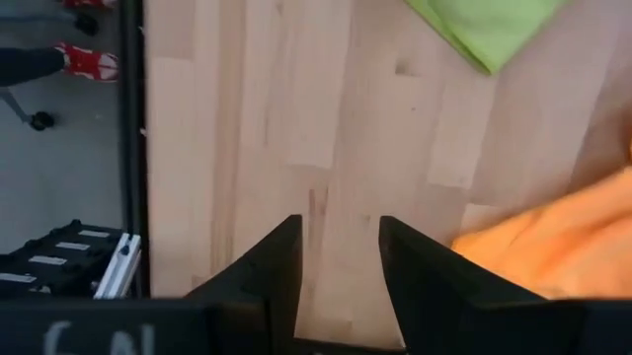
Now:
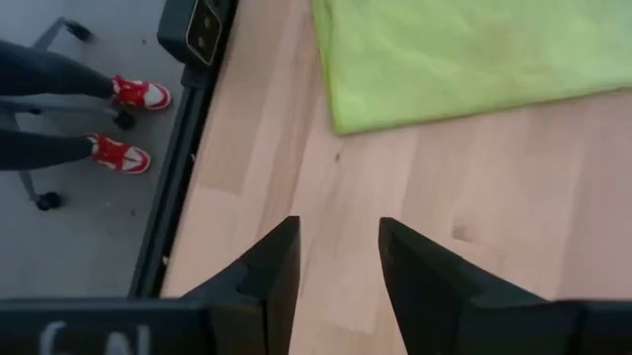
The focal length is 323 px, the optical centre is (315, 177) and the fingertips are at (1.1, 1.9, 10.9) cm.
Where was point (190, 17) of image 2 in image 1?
out of view
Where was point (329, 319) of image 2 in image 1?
[289, 160]
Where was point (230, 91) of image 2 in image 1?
out of view
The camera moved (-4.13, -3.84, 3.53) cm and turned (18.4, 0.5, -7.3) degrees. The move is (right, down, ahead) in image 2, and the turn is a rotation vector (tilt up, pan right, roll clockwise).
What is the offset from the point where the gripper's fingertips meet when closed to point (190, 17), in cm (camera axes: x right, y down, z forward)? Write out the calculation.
Match in image 1: out of view, so can't triangulate
Depth by eye ≈ 24.2 cm
Right of the camera ≈ -9.5 cm
Down from the camera ≈ -12.2 cm
From the fingertips = (right, down, depth) - fingertips = (-9.5, -12.2, 24.2) - (1.1, 1.9, 10.9) = (-10.6, -14.1, 13.3) cm
If I closed now, would that point be between the fingertips? no
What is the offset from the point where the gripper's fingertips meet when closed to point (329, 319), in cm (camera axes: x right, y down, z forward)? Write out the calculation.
Match in image 1: (289, 160)
Lens distortion: small
With the camera's turn undone = (289, 160) rotated by (-18.4, -0.5, 7.3) degrees = (281, 262)
Shift in y = 262 - 319 = -57 px
Pixels from centre = 262 - 177 = 85 px
Depth = (focal length · move down - pixels from centre · move ahead) / shift = (323 · (-3.84) - 85 · 3.53) / (-57) = (-1240.32 - 300.05) / (-57) = -1540.37 / (-57) = 27.0 cm
Right of the camera = (x - centre x) · depth / focal length = (329 - 315) · 27.0 / 323 = 1.2 cm
Down from the camera = (y - centre y) · depth / focal length = (319 - 177) · 27.0 / 323 = 11.9 cm
From the fingertips = (right, down, depth) - fingertips = (1.2, 11.9, 27.0) - (1.1, 1.9, 10.9) = (0.1, 10.0, 16.1) cm
If I closed now, would that point be between the fingertips? no
